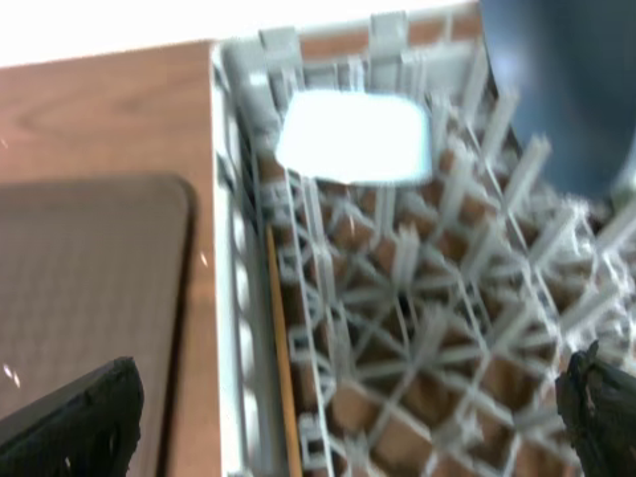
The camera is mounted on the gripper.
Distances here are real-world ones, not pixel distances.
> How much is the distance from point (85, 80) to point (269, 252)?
Estimated: 33.2 centimeters.
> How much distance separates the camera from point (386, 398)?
Roughly 27.1 centimeters from the viewpoint.
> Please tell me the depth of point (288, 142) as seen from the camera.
The camera is 29.2 centimeters from point (288, 142).
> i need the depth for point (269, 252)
Depth: 33.6 centimeters.
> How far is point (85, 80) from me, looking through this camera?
49.3 centimeters or so.
